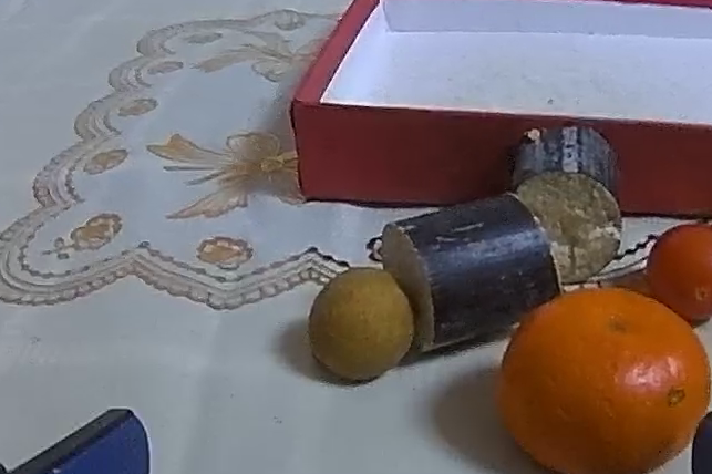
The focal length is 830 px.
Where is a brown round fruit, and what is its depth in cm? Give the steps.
Position in the image: (361, 320)
Opposite edges: (312, 357), (404, 295)
Size in pixels = sqrt((404 - 312)^2 + (357 - 295)^2) = 111 px
Actual size ≈ 2.6 cm
Depth = focal length * actual size / size in pixels = 830 * 2.6 / 111 = 19.4 cm
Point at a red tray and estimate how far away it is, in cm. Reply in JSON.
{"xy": [711, 173], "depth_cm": 24.8}
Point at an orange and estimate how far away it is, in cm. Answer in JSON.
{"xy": [604, 384], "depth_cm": 15.5}
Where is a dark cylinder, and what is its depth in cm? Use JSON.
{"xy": [475, 267], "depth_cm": 19.4}
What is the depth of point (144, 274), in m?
0.234
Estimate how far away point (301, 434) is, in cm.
18.0
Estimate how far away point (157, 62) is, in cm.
39.8
